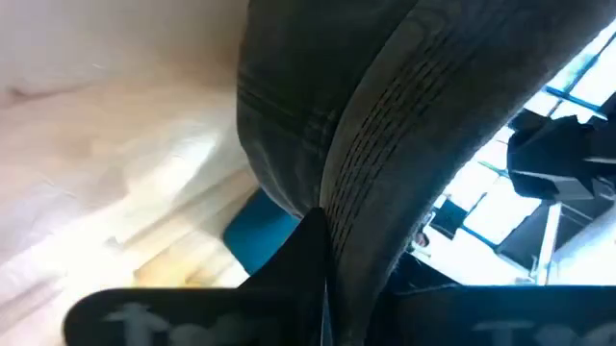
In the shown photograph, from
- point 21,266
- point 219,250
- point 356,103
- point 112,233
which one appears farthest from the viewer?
point 219,250

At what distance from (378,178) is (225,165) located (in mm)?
241

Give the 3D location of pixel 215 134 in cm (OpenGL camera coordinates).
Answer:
(-7.6, 3.3, -25.9)

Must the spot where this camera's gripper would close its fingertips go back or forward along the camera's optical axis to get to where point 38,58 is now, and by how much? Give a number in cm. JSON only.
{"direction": "forward", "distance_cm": 2.9}

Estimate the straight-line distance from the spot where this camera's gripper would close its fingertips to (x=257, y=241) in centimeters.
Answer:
25.3

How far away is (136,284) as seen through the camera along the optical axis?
28.2cm

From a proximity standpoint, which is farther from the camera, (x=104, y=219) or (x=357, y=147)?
(x=104, y=219)

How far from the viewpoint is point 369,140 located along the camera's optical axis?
0.079 m

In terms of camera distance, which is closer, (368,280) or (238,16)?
(368,280)

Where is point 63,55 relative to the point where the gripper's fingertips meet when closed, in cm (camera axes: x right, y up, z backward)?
(-12.5, 7.4, -3.5)

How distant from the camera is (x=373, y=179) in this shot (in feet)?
0.247

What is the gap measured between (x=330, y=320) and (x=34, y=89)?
0.542 ft

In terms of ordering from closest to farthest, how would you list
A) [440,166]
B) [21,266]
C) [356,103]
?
[440,166] → [356,103] → [21,266]

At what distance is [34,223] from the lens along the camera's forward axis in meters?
0.176

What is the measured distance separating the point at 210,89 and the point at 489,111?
20.5cm

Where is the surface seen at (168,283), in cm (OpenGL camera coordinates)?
(-14.5, -11.4, -32.5)

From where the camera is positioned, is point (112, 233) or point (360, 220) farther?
point (112, 233)

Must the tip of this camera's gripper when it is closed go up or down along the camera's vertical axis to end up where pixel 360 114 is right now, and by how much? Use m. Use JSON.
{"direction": "up", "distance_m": 0.034}

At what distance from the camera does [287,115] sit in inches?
4.73

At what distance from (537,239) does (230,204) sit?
353.7 cm

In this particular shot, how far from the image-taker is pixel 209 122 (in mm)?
247

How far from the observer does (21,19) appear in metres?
0.127

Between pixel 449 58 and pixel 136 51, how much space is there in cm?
16.8

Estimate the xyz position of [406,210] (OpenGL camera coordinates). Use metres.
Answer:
(0.022, -0.008, -0.068)

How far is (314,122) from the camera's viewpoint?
112 millimetres

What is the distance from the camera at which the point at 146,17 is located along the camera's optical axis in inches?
6.52

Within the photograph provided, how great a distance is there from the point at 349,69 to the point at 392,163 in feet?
0.142
